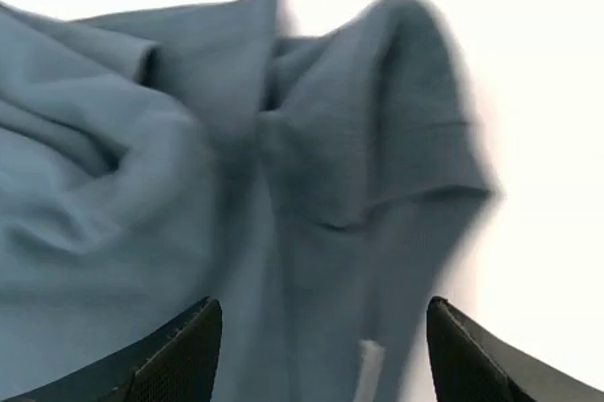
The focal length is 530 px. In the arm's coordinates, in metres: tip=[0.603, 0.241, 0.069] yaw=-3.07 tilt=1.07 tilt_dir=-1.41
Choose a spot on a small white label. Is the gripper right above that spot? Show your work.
Small white label: at (370, 349)
Spot straight below the gripper: (350, 311)
Error right in the picture ≈ 0.007 m
Error up in the picture ≈ -0.014 m
Picture right, in the arm's axes = (cos(yaw), sin(yaw)) = (cos(-3.07), sin(-3.07)) = (-0.997, -0.072)
Picture up, in the arm's axes = (-sin(yaw), cos(yaw)) = (0.072, -0.997)
Move = error right × picture right + error up × picture up = 0.007 × (-0.997, -0.072) + (-0.014) × (0.072, -0.997) = (-0.008, 0.013) m
Target = tip + move = (0.603, 0.241) + (-0.008, 0.013) = (0.595, 0.254) m
Length of the move = √((-0.008)² + 0.013²) = 0.015 m
Lined up (within 0.02 m)? 0.015 < 0.02, so yes
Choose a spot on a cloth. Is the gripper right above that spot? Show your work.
Cloth: at (99, 173)
Spot straight below the gripper: (350, 311)
Error right in the picture ≈ -0.078 m
Error up in the picture ≈ 0.045 m
Picture right, in the arm's axes = (cos(yaw), sin(yaw)) = (cos(-3.07), sin(-3.07)) = (-0.997, -0.072)
Picture up, in the arm's axes = (-sin(yaw), cos(yaw)) = (0.072, -0.997)
Move = error right × picture right + error up × picture up = -0.078 × (-0.997, -0.072) + 0.045 × (0.072, -0.997) = (0.081, -0.039) m
Target = tip + move = (0.603, 0.241) + (0.081, -0.039) = (0.684, 0.202) m
Length of the move = √(0.081² + (-0.039)²) = 0.090 m
Lined up (within 0.02 m)? 0.090 ≥ 0.02, so no
